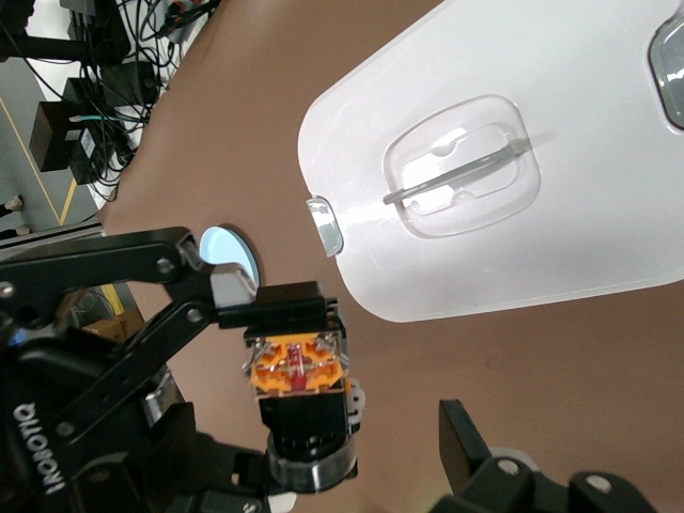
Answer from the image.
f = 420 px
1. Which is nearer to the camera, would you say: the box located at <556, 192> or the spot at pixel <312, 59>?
The box located at <556, 192>
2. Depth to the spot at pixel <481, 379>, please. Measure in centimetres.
55.8 centimeters
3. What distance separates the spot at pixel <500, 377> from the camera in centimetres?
53.7 centimeters
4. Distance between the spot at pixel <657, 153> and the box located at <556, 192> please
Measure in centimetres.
6.2 centimeters
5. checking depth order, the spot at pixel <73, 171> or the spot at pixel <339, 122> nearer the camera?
The spot at pixel <339, 122>
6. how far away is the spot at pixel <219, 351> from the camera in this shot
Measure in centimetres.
102.4 centimeters
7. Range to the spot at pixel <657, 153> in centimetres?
25.0 centimeters
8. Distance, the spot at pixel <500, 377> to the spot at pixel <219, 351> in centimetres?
71.1 centimeters
